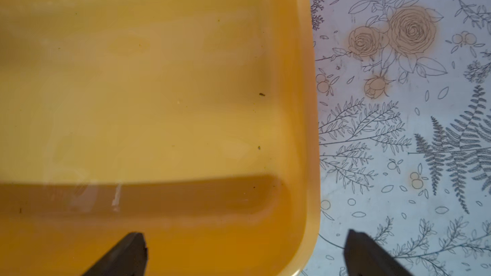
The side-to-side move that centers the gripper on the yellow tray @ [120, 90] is 12.4 centimeters to the left.
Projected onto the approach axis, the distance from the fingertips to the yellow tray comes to 14.9 centimeters.
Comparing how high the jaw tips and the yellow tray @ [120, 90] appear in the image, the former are lower.
